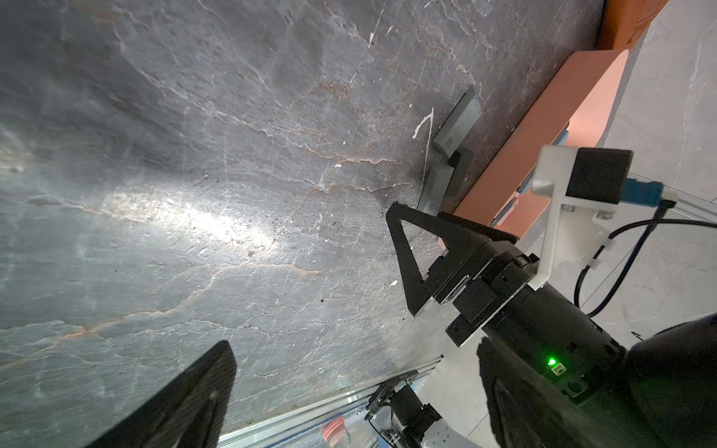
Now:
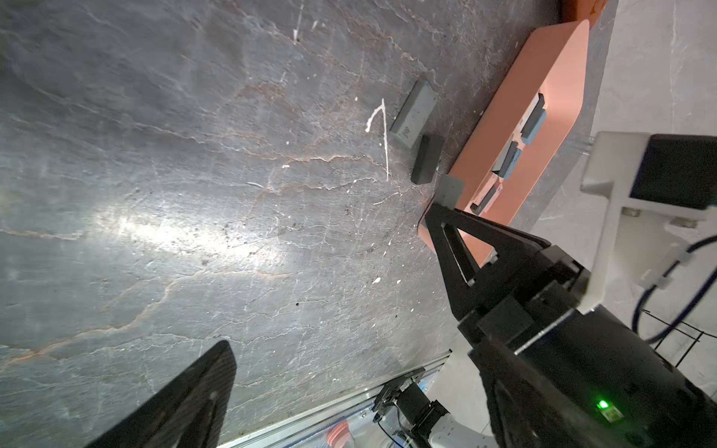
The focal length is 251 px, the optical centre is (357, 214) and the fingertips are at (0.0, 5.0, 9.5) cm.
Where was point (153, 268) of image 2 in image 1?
[205, 255]
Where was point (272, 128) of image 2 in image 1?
[333, 127]
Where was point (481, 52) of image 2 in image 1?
[524, 70]
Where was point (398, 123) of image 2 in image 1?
[443, 132]
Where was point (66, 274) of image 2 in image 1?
[128, 255]
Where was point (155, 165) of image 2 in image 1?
[226, 154]
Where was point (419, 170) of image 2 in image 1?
[450, 179]
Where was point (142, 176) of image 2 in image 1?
[213, 164]
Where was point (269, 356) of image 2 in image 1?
[288, 349]
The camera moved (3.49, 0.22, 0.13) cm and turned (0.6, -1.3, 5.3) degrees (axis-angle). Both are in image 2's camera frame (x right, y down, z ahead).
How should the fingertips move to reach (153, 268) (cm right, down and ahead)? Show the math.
In image 1: (205, 255)
Lens distortion: small
With the camera's turn undone = (205, 255) rotated by (-0.6, 1.3, -5.3) degrees = (217, 271)
Shift in x = 217 - 153 = 64 px
Pixels from centre = 217 - 357 = -140 px
Depth = (focal length × move right - pixels from centre × move ahead) / shift = (251 × 3.49 - (-140) × 0.13) / 64 = (875.99 - (-18.2)) / 64 = 894.19 / 64 = 14.0 cm
Right of the camera ≈ -11.4 cm
Down from the camera ≈ 2.8 cm
Offset = (right, down, depth) - fingertips = (-11.4, 2.8, 14.0) - (0.0, 5.0, 9.5) = (-11.4, -2.2, 4.5) cm
Between the fingers? no
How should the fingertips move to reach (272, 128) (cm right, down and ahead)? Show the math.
In image 1: (333, 127)
Lens distortion: small
With the camera's turn undone = (333, 127) rotated by (-0.6, 1.3, -5.3) degrees = (331, 132)
Shift in x = 331 - 272 = 59 px
Pixels from centre = 331 - 357 = -26 px
Depth = (focal length × move right - pixels from centre × move ahead) / shift = (251 × 3.49 - (-26) × 0.13) / 59 = (875.99 - (-3.38)) / 59 = 879.37 / 59 = 14.9 cm
Right of the camera ≈ -5.1 cm
Down from the camera ≈ -4.8 cm
Offset = (right, down, depth) - fingertips = (-5.1, -4.8, 14.9) - (0.0, 5.0, 9.5) = (-5.1, -9.8, 5.4) cm
Between the fingers? no
